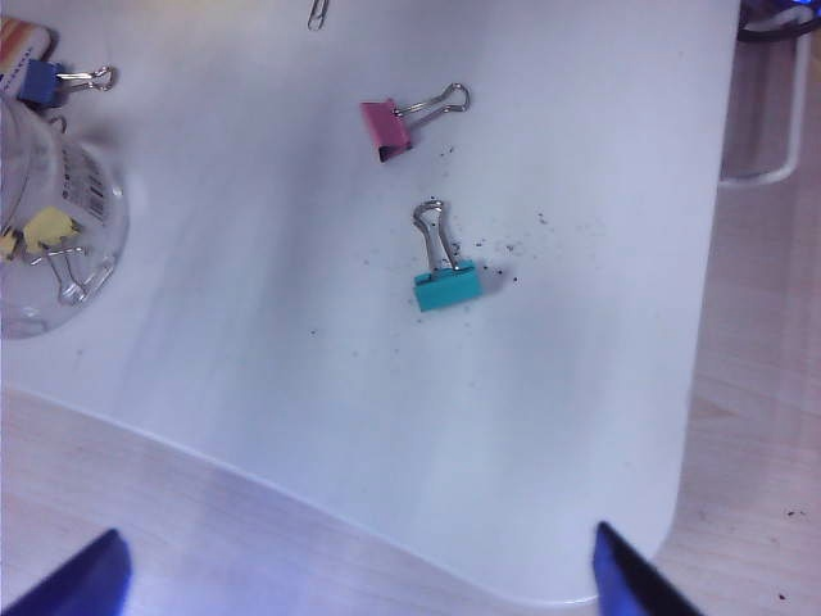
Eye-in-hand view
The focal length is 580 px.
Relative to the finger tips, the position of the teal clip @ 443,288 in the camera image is higher.
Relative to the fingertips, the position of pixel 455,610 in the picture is lower.
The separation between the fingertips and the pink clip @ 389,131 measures 0.200 m.
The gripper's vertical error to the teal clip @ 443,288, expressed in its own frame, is 0.032 m down.
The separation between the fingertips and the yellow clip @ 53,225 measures 0.223 m.
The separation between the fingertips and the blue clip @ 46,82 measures 0.325 m.
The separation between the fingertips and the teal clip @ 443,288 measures 0.142 m.
